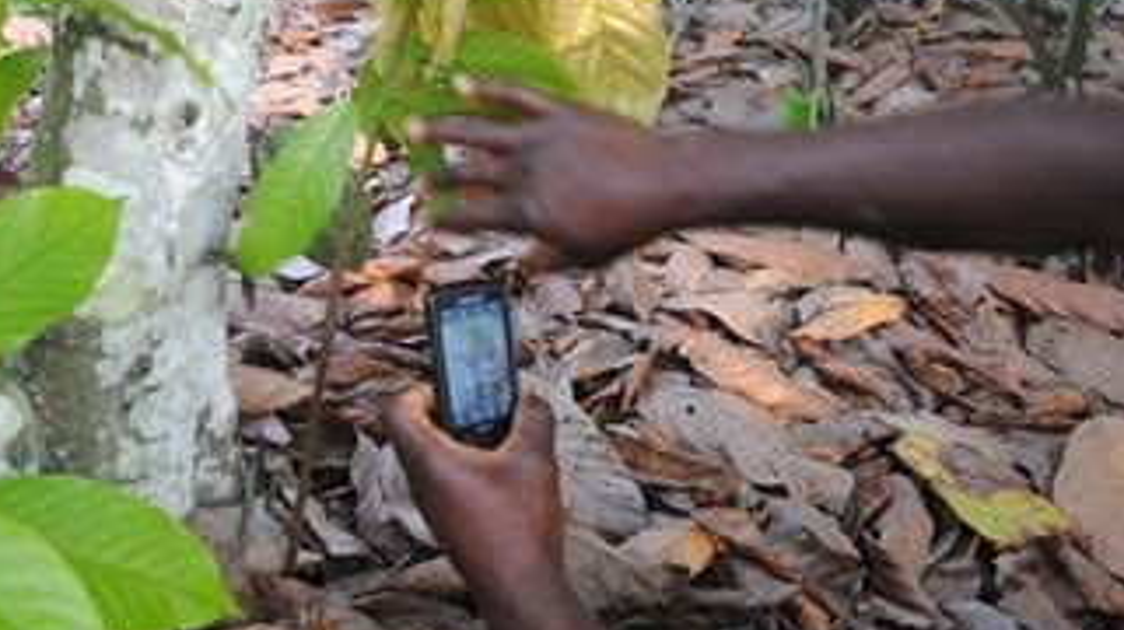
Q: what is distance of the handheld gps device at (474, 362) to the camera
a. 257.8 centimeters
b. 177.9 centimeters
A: b
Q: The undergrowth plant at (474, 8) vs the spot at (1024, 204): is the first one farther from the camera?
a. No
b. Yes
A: b
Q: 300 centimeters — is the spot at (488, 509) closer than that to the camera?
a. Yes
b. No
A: a
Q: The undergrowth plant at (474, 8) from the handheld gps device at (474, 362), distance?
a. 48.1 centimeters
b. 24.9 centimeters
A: b
